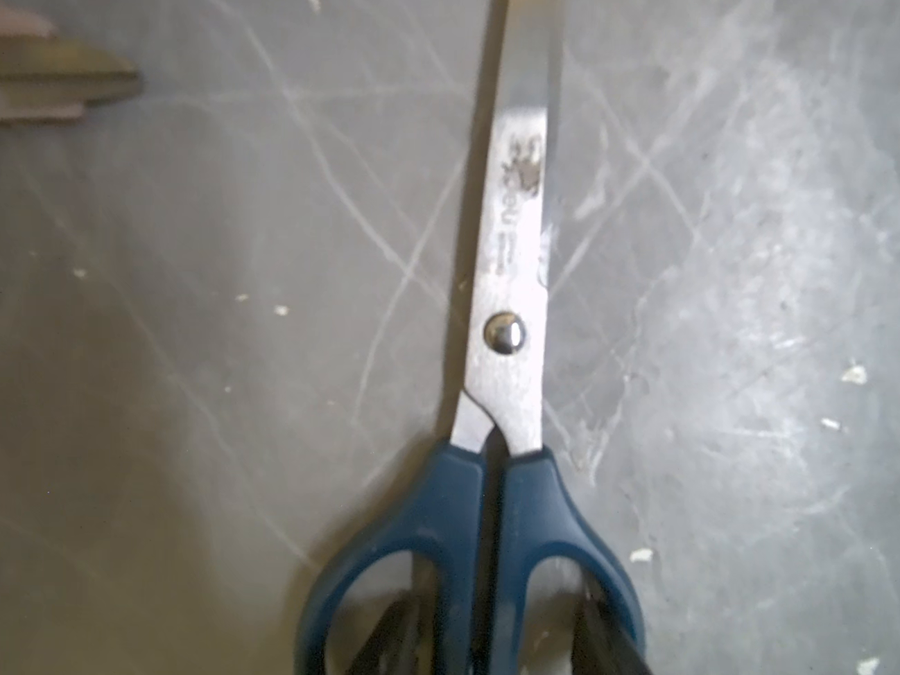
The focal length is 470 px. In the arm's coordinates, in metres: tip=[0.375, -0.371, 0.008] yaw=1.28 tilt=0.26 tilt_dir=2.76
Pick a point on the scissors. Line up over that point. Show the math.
Scissors: pixel (429, 525)
Spot straight below the gripper: (491, 626)
Offset right in the picture ≈ -0.012 m
Offset up in the picture ≈ 0.025 m
Picture right, in the arm's axes = (cos(yaw), sin(yaw)) = (cos(1.28), sin(1.28)) = (0.287, 0.958)
Picture up, in the arm's axes = (-sin(yaw), cos(yaw)) = (-0.958, 0.287)
Move = offset right · picture right + offset up · picture up = -0.012 · (0.287, 0.958) + 0.025 · (-0.958, 0.287) = (-0.027, -0.004) m
Goal = tip + move = (0.375, -0.371) + (-0.027, -0.004) = (0.348, -0.375) m
Distance to move = √((-0.027)² + (-0.004)²) = 0.027 m
Lined up already (within 0.02 m)? 0.027 ≥ 0.02, so no
